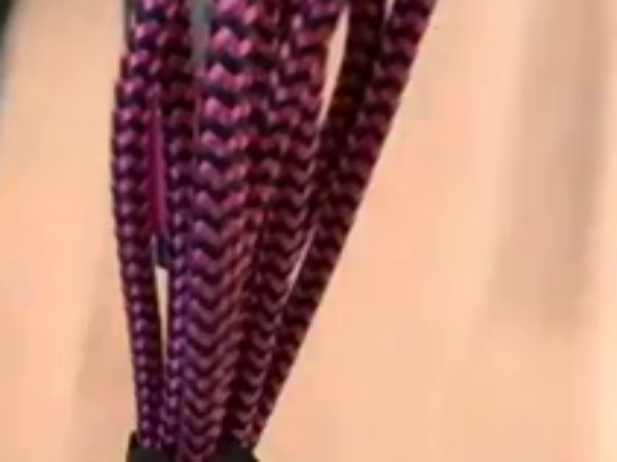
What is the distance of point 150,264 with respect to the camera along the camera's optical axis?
104 mm

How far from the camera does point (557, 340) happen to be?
0.913 feet

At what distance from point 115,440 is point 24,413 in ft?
0.095

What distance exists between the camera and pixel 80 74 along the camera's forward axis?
12.17 inches

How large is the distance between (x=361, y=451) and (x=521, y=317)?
0.191 ft

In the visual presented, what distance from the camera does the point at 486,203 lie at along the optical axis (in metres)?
0.293

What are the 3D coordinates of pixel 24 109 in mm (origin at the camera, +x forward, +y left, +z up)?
(305, 94, 41)

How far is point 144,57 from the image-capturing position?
99 mm

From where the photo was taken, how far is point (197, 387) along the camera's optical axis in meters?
0.100

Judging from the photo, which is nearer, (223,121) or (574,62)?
(223,121)

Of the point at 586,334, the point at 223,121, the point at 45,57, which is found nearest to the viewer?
the point at 223,121

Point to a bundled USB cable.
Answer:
(255, 115)

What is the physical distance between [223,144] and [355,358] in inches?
7.35

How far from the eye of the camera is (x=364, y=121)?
0.361 feet

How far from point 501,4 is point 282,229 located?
0.757 ft

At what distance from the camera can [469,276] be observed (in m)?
0.285

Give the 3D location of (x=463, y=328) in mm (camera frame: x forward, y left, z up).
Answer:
(279, -41, -28)
